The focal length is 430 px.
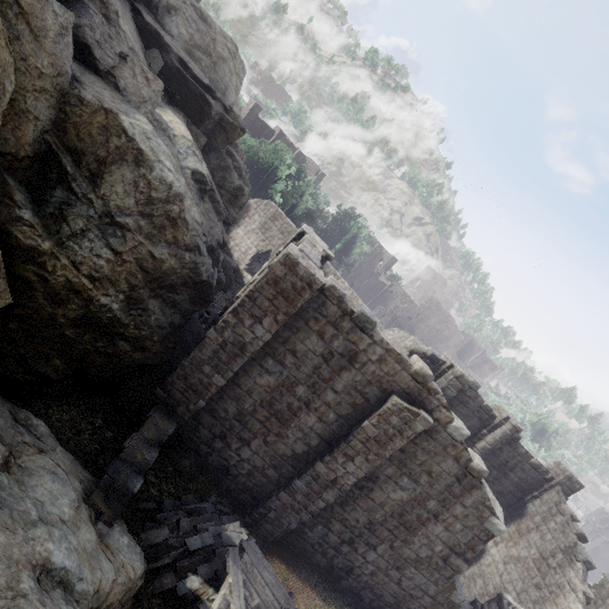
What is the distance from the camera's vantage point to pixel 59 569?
650 centimetres

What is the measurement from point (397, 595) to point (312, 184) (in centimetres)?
4360

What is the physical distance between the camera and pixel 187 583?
9.54m

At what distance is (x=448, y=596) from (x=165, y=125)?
17877 millimetres

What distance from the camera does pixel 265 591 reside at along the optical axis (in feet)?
33.3

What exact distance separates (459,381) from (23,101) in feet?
64.4

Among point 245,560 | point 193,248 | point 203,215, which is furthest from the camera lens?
point 203,215

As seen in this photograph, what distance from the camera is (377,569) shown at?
14.1m

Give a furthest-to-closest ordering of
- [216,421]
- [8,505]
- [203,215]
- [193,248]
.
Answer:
[203,215] → [216,421] → [193,248] → [8,505]

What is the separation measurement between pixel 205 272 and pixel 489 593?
21.7m

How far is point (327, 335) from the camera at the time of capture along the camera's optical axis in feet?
39.1

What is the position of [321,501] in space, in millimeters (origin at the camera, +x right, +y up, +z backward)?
(541, -6251, -12949)

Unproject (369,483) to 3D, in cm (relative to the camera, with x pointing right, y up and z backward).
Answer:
(206, -569, -1313)

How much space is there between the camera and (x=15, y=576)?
18.8 feet

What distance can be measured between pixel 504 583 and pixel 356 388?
1675cm

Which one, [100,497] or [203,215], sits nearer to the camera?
[100,497]

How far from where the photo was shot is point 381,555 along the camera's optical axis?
45.5 feet

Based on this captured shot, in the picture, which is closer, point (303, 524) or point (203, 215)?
point (303, 524)

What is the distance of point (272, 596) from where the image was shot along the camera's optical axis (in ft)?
33.7

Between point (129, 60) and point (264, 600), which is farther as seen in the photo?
point (129, 60)

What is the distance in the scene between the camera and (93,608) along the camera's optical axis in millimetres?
6887

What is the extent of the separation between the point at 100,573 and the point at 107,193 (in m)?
8.09

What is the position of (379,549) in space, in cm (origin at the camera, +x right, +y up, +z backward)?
(252, -833, -1382)
